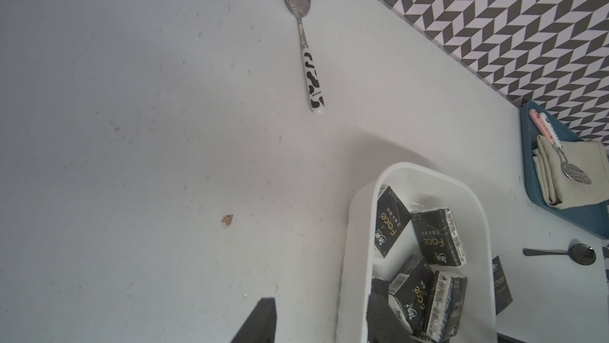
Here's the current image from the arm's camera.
Q: Left or right: in which direction does the white storage box at pixel column 424, row 188 need to move to be horizontally centred, with the camera kept still?
A: Left.
Q: In the wrist camera image, does the black-and-white handle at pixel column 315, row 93 need to be moved right or left to be at the white storage box at pixel column 424, row 188?
A: Right.
Q: For moving the black-and-white handle to the white storage box at pixel column 424, row 188, state the direction in the image: up or down.
A: Down.
